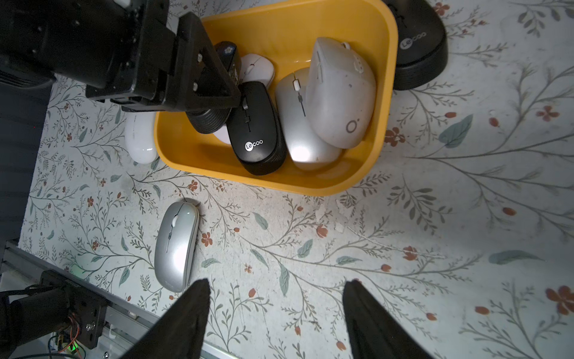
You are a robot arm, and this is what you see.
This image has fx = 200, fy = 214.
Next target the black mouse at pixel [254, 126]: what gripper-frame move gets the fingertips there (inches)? 1.1 inches to the left; 1.4 inches up; 6.2 inches forward
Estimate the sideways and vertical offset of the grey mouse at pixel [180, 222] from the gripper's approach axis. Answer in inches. 5.3 inches to the left; 3.3 inches down
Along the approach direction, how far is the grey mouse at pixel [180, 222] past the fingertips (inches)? 6.0 inches
